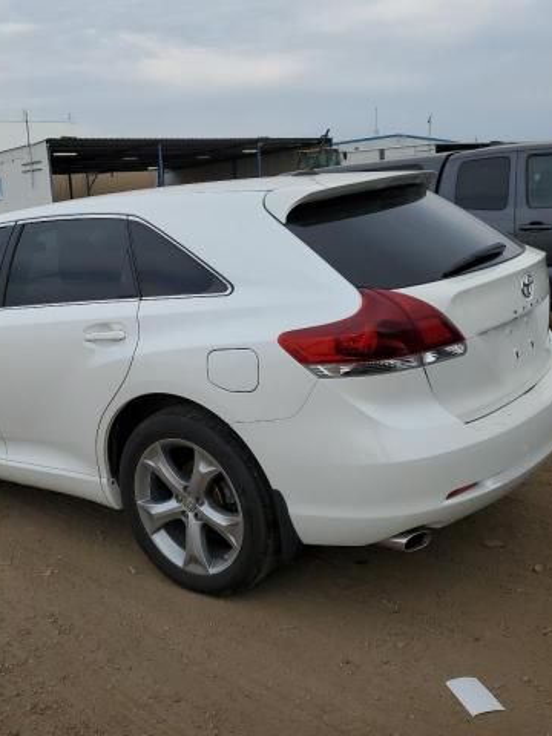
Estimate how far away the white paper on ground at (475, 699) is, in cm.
264.8
